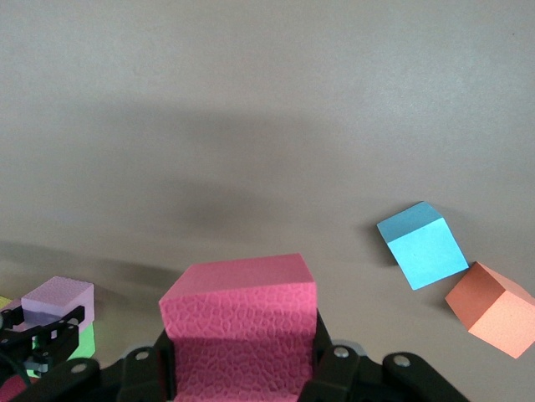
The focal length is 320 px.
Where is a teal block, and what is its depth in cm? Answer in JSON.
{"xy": [422, 245], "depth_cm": 31.7}
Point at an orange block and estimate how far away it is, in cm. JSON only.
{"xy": [493, 307], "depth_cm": 32.1}
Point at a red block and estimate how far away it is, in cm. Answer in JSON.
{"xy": [241, 330], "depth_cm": 12.3}
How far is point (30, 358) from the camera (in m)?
0.348
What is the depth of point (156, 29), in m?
0.350
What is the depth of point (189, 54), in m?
0.353
